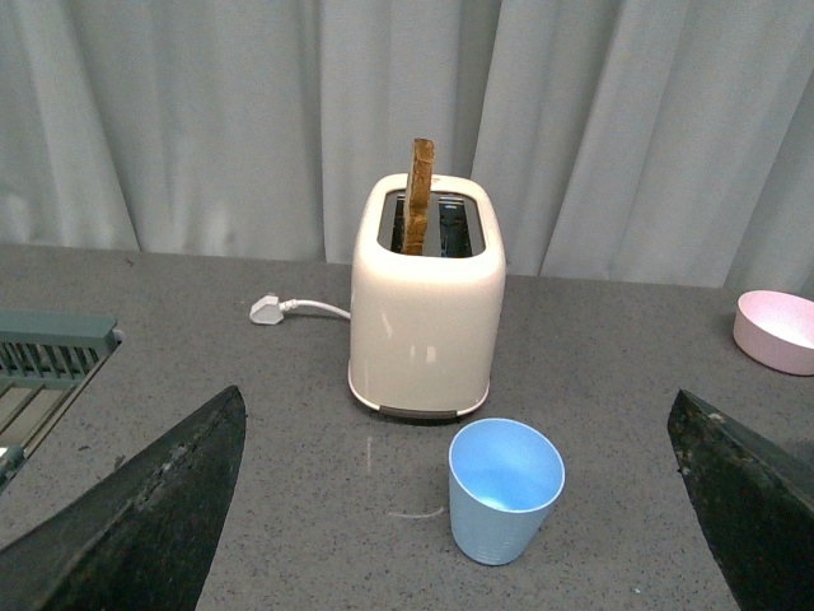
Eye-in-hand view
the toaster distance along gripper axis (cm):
28
